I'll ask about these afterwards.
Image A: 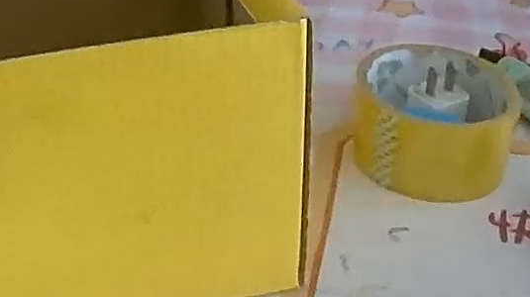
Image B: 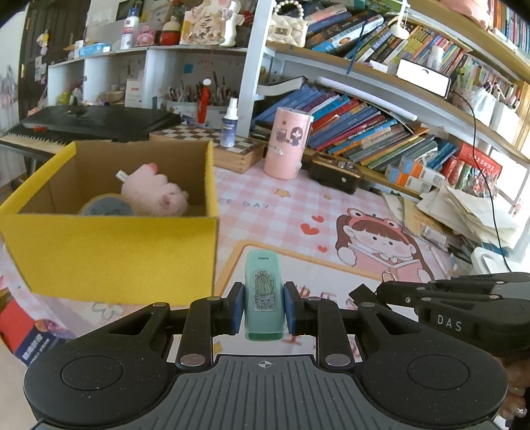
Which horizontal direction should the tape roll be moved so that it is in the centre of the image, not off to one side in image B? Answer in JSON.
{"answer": "right"}
